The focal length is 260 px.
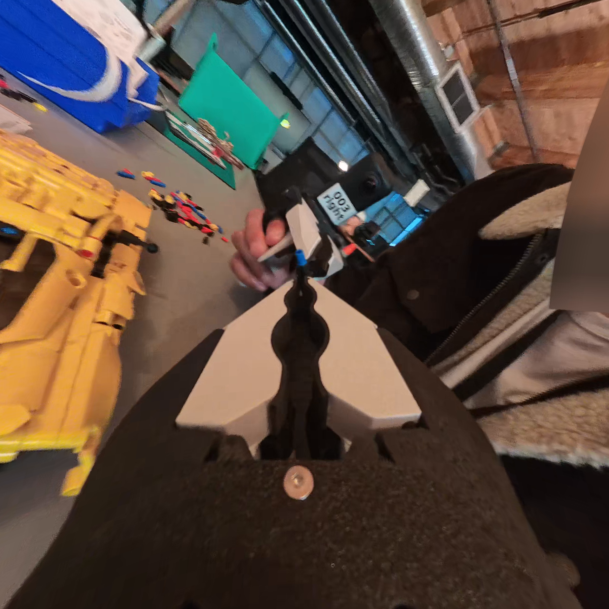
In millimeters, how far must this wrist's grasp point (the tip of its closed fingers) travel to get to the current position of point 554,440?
177

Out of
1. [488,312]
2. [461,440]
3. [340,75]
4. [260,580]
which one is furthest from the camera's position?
[340,75]

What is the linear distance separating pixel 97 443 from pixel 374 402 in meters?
0.10

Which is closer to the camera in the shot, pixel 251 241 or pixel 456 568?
pixel 456 568

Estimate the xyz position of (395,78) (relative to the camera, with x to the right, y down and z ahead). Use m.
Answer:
(1.468, -3.668, 4.141)

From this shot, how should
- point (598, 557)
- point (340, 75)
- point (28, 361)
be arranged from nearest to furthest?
point (28, 361) < point (598, 557) < point (340, 75)

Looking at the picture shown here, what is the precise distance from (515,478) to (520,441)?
3.5cm

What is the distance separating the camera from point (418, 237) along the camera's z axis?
0.34 m

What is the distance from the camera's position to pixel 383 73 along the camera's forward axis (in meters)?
4.31

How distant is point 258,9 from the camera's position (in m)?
4.99

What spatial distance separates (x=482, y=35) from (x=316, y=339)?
4847 millimetres

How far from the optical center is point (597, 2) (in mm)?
2128

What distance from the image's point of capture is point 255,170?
9.604 feet

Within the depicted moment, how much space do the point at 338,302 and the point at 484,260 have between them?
23.9 cm

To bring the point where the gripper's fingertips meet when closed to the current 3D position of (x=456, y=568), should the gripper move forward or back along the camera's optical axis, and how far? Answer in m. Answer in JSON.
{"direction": "back", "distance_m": 0.113}

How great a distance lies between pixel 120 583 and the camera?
0.126 feet

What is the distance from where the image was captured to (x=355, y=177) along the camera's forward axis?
266mm

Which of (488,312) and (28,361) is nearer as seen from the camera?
(28,361)

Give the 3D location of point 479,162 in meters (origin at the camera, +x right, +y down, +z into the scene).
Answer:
(2.538, -2.063, 3.714)

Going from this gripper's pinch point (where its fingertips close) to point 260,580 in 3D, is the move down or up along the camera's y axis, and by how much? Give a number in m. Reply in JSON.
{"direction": "down", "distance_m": 0.056}

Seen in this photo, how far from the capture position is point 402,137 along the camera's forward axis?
4919mm

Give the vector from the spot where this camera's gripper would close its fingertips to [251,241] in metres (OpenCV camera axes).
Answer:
(-0.046, -0.040, 0.069)

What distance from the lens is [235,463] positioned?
52mm

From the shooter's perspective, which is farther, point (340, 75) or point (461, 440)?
point (340, 75)

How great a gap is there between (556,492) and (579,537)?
0.02 m

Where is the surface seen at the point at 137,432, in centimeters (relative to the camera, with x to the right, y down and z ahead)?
(-4.0, 3.1, 6.2)

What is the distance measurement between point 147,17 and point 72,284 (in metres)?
6.93
